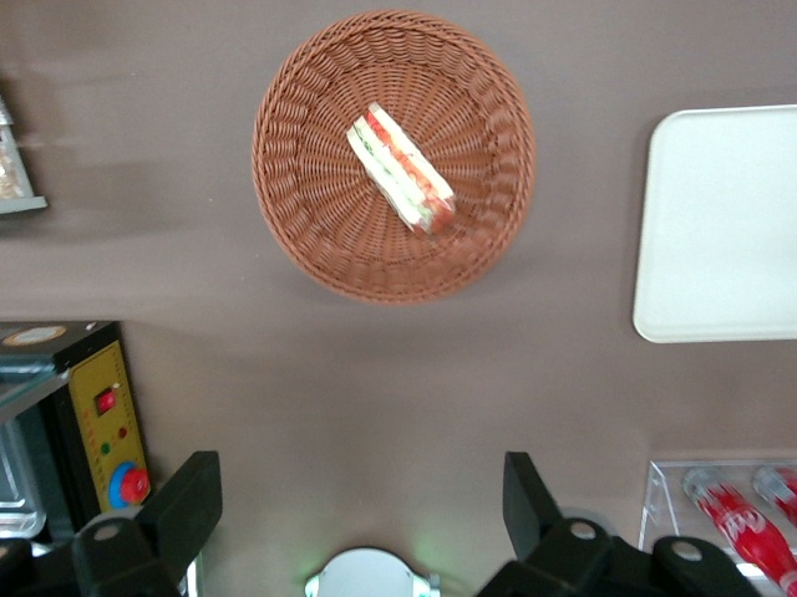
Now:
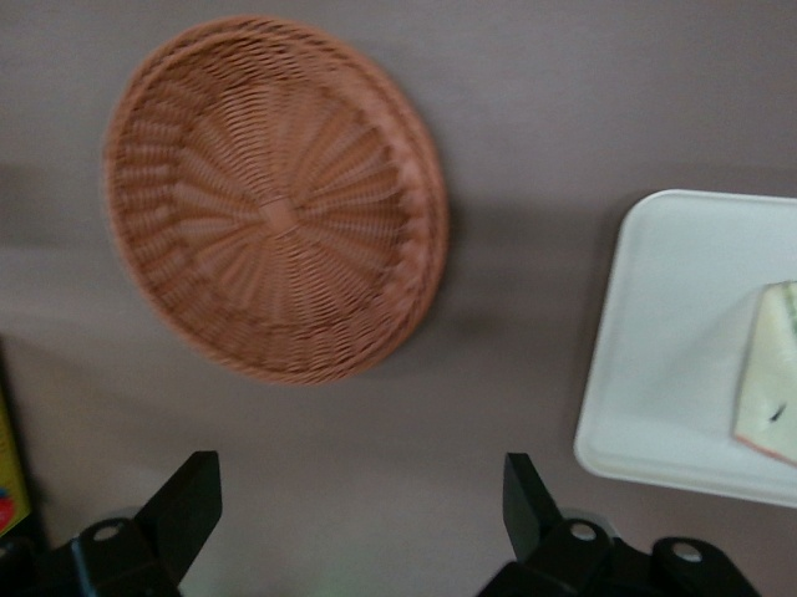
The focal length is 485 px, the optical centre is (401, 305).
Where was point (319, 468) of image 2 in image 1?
[425, 388]
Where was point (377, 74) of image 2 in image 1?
[480, 43]
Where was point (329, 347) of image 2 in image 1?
[439, 271]
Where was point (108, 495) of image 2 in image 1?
[226, 458]
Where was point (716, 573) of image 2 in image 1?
on the gripper
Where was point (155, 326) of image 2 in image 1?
[273, 286]
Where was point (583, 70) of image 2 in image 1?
[612, 33]
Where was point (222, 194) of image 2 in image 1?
[339, 159]
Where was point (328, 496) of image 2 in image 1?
[433, 414]
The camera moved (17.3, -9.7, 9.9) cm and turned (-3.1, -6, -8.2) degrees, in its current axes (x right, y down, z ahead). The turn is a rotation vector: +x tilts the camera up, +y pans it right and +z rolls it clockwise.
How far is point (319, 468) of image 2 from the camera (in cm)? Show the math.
In image 1: (425, 388)
Lens distortion: small
Corrected for the turn = (425, 388) rotated by (3.1, 6, 8.2) degrees = (466, 368)
Parallax in x = 466 - 319 = 147 px
Pixels from centre = 466 - 401 = 65 px
Depth = (focal length * move right - pixels from centre * move ahead) / parallax = (485 * 17.3 - 65 * 9.9) / 147 = (8390.5 - 643.5) / 147 = 7747 / 147 = 52.7 cm
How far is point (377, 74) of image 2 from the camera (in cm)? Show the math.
In image 1: (480, 43)
Lens distortion: small
Corrected for the turn = (480, 43) rotated by (3.1, 6, 8.2) degrees = (578, 19)
Parallax in x = 578 - 377 = 201 px
Pixels from centre = 578 - 401 = 177 px
Depth = (focal length * move right - pixels from centre * move ahead) / parallax = (485 * 17.3 - 177 * 9.9) / 201 = (8390.5 - 1752.3) / 201 = 6638.2 / 201 = 33.0 cm
